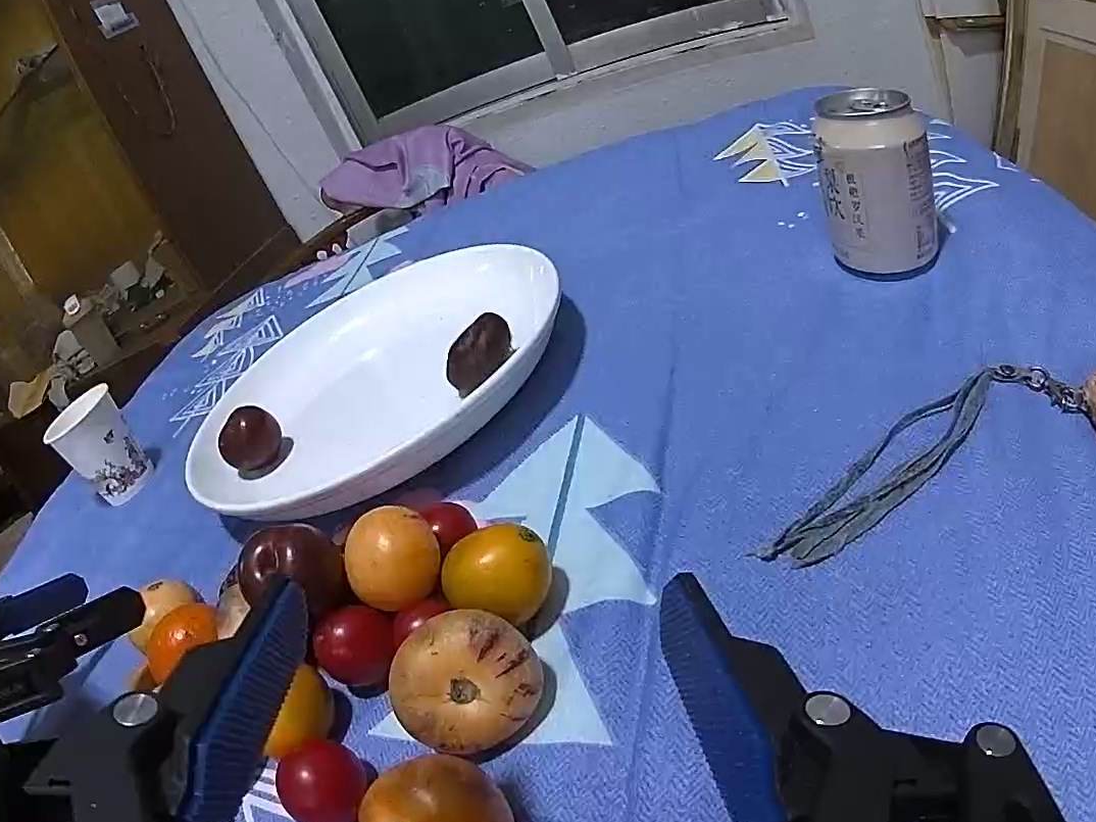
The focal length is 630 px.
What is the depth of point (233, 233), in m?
1.380
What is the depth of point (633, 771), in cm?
15.7
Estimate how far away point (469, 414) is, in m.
0.276
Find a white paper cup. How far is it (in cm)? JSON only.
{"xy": [87, 433], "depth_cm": 42.1}
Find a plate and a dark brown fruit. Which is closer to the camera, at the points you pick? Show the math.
Plate: pixel (365, 405), depth ≈ 38.6 cm
Dark brown fruit: pixel (479, 350), depth ≈ 31.9 cm
Comparison: 31.9 < 38.6
Closer: dark brown fruit
